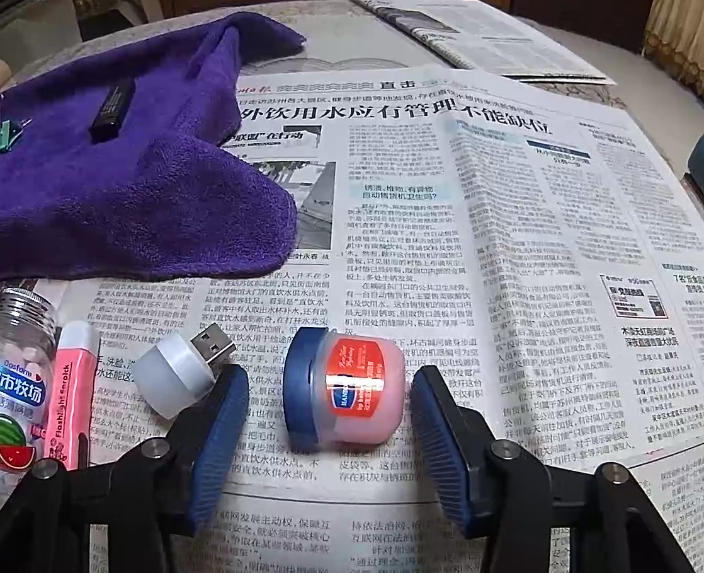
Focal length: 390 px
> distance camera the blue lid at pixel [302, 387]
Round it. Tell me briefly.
The depth is 10 centimeters.
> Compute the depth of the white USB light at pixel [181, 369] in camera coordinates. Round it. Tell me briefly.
The camera is 11 centimeters from the white USB light at pixel [181, 369].
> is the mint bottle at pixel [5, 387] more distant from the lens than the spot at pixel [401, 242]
No
